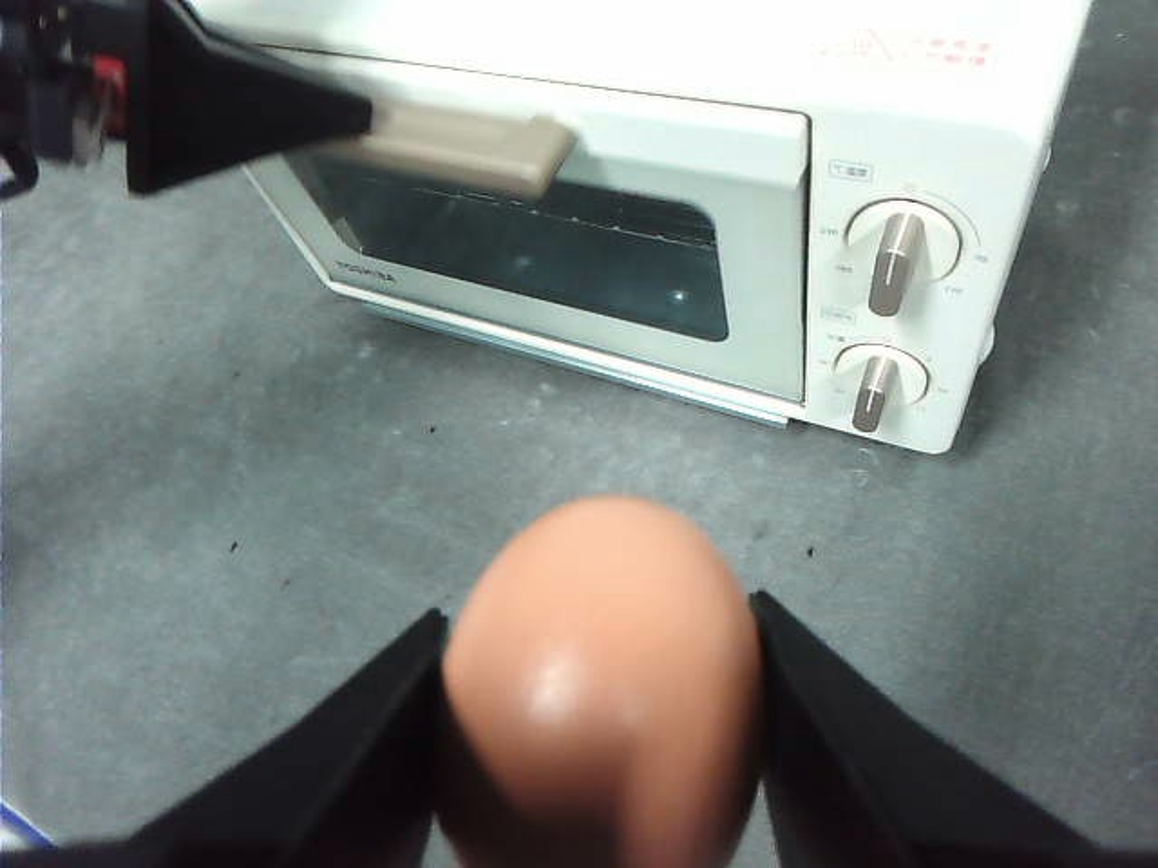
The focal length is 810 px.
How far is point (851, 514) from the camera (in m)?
0.386
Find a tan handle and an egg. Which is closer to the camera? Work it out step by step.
Tan handle: pixel (489, 152), depth ≈ 27.9 cm
Egg: pixel (601, 660), depth ≈ 9.1 cm
Depths: 9.1 < 27.9
Closer to the camera: egg
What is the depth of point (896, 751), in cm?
7.9
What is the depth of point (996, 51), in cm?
23.4
